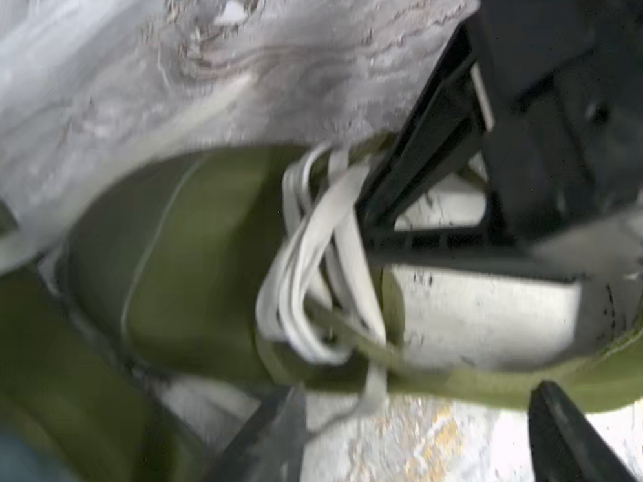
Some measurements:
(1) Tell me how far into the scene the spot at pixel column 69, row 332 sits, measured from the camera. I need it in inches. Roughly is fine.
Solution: I'd say 8 inches.
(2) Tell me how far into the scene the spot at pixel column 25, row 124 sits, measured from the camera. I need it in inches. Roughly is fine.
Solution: I'd say 11 inches.
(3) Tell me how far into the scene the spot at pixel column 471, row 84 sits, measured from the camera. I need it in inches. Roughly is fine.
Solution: I'd say 4 inches.
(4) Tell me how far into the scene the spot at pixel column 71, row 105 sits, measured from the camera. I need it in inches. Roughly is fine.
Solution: I'd say 11 inches.
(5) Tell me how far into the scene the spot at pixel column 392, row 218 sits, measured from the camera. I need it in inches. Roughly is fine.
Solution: I'd say 6 inches.
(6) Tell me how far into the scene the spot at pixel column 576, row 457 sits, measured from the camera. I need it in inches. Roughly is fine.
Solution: I'd say 3 inches.
